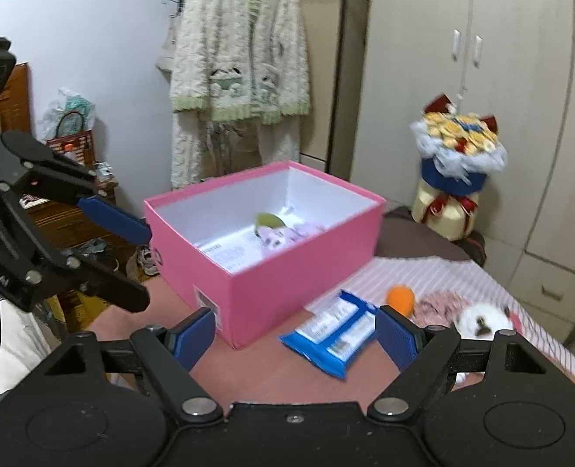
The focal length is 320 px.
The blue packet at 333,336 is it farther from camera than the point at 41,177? Yes.
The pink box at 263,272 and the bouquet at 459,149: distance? 63.2 centimeters.
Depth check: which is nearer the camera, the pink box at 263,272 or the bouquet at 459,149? The pink box.
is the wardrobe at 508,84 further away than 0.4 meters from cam Yes.
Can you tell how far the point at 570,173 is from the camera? 69.8 centimeters.
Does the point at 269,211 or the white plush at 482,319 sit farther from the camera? The point at 269,211.
